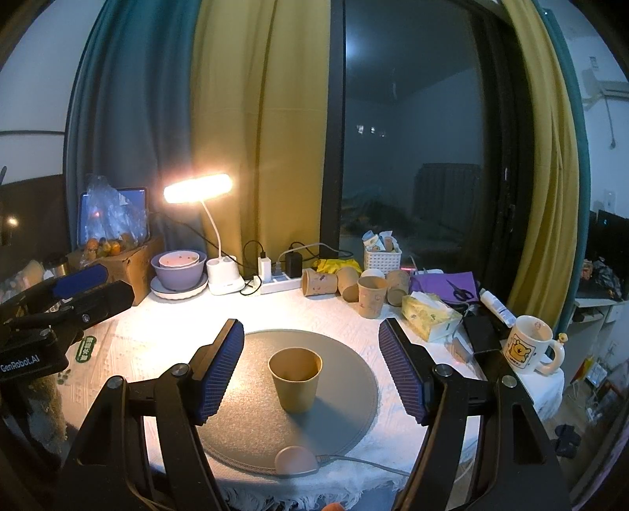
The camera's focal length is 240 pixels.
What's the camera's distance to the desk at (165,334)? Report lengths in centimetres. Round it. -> 43 cm.
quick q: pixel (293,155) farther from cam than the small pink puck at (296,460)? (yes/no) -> Yes.
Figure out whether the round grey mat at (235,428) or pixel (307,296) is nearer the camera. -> The round grey mat at (235,428).
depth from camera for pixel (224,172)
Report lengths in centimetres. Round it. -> 57 cm.
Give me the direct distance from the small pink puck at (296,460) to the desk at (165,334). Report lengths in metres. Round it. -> 0.37 m.
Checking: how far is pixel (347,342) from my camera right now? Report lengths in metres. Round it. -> 0.46 m.
